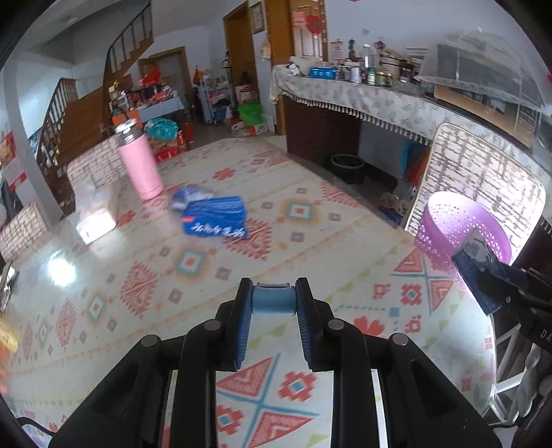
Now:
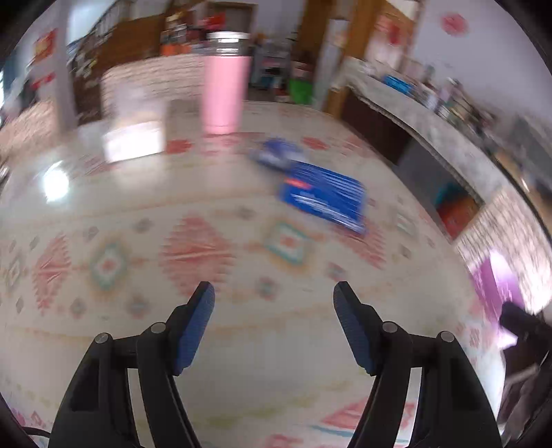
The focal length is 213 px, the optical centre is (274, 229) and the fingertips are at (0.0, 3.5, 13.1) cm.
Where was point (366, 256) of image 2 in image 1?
[252, 253]
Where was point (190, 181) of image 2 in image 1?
[135, 240]
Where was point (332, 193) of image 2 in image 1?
[214, 215]
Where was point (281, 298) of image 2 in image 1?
[183, 300]
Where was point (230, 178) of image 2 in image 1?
[158, 229]
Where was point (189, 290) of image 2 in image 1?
[135, 308]
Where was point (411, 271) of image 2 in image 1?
[302, 252]
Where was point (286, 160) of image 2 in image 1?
[187, 203]
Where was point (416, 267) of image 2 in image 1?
[309, 246]
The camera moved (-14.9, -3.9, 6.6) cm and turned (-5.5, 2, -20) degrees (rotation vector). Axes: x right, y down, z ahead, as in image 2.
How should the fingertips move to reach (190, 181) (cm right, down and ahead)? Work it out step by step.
In image 1: (135, 240)
Lens distortion: too large to triangulate
Depth by eye ~ 25.0 cm
Right of the camera ~ -10.7 cm
Down from the camera ~ -6.2 cm
From the fingertips = (right, down, depth) - fingertips = (-10.7, -6.2, 25.0) - (0.0, 3.5, 13.1) = (-10.7, -9.7, 11.9) cm
Would closing now pinch that exact spot? no
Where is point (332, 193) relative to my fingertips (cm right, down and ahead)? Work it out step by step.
In image 1: (214, 215)
Lens distortion: small
With the camera's turn undone = (214, 215) rotated by (5.5, -2, 20) degrees = (217, 173)
Shift in x = 217 - 332 = -115 px
Pixels from centre = 217 - 274 = -57 px
Depth = (focal length * move right - pixels from centre * move ahead) / shift = (213 * (-14.9) - (-57) * 6.6) / (-115) = (-3173.7 - (-376.2)) / (-115) = -2797.5 / (-115) = 24.3 cm
Right of the camera ~ 6.8 cm
Down from the camera ~ -4.3 cm
From the fingertips = (right, down, depth) - fingertips = (6.8, -4.3, 24.3) - (0.0, 3.5, 13.1) = (6.8, -7.8, 11.2) cm
Would closing now pinch that exact spot? no
